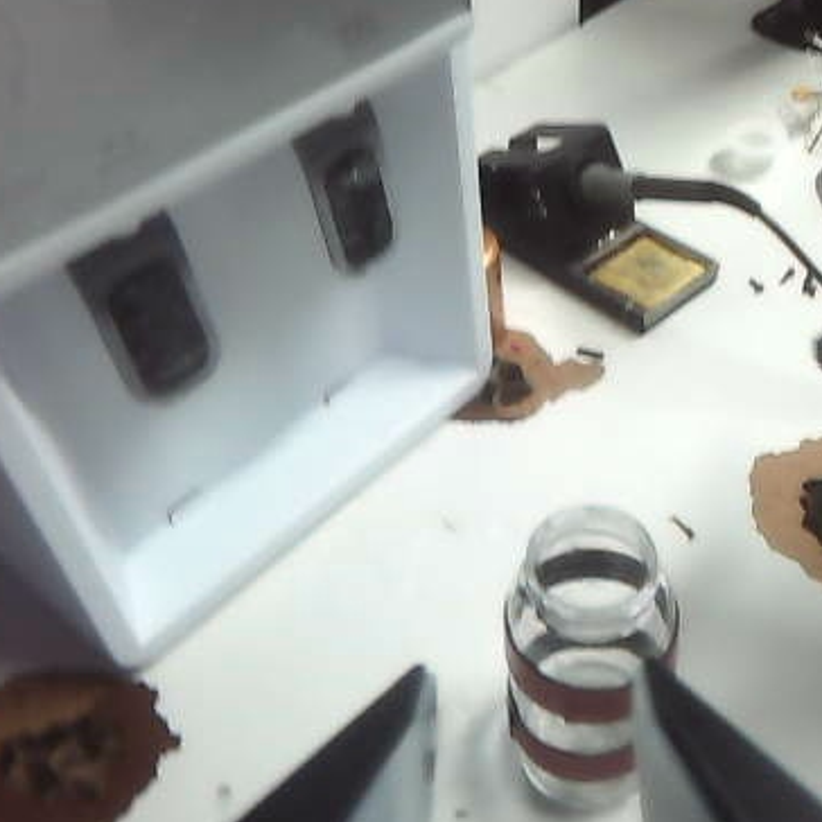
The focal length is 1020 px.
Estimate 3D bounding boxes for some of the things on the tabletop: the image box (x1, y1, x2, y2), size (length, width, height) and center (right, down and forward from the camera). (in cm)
1. clear glass bottle: [504, 506, 680, 808], [5.7, 5.0, 12.2], [6.4, 9.9, 36.1] cm

